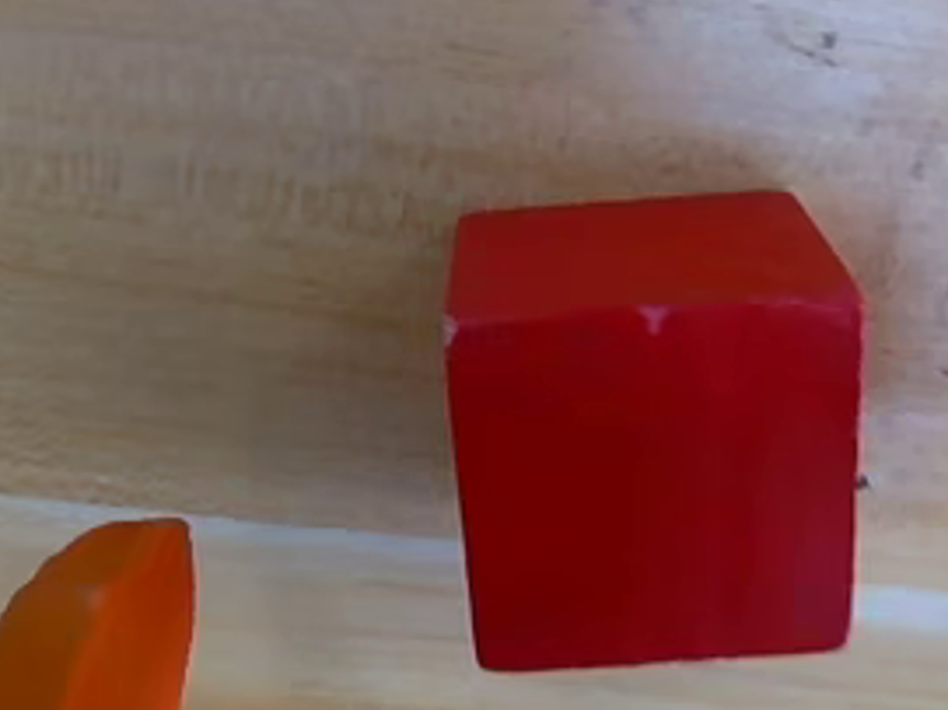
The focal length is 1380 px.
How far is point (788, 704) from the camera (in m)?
0.198
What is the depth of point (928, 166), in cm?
16.4
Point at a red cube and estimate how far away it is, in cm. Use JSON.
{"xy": [659, 351], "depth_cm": 13.0}
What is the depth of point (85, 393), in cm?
17.6
